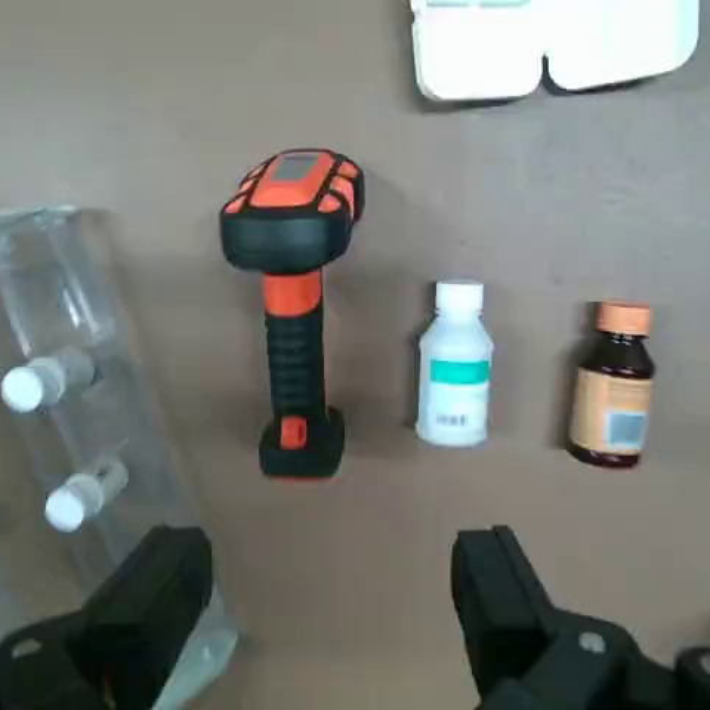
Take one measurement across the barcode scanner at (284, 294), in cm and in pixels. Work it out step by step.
Physical size ≈ 19.4 cm
Edges: (270, 477), (296, 149)
Size in pixels = √((296 − 270)² + (477 − 149)²) = 329 px
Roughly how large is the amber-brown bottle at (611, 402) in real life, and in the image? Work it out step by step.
Physical size ≈ 10.0 cm
Edges: (603, 466), (625, 304)
Size in pixels = √((625 − 603)² + (466 − 304)²) = 163 px
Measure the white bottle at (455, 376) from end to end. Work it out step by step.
Physical size ≈ 10.0 cm
Edges: (453, 446), (459, 282)
Size in pixels = √((459 − 453)² + (446 − 282)²) = 164 px
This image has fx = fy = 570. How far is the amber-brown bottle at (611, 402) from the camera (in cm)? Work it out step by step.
Distance = focal length × physical size / size in pixels = 570 × 10.0 / 163 = 35.0 cm
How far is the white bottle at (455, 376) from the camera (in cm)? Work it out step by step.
Distance = focal length × physical size / size in pixels = 570 × 10.0 / 164 = 34.8 cm
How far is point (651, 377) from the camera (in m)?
0.341
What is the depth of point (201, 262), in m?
0.386
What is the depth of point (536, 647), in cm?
10.0
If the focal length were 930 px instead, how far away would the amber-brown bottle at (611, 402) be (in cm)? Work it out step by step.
Distance = focal length × physical size / size in pixels = 930 × 10.0 / 163 = 57.1 cm
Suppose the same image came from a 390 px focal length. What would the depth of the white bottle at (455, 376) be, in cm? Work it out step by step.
Distance = focal length × physical size / size in pixels = 390 × 10.0 / 164 = 23.8 cm
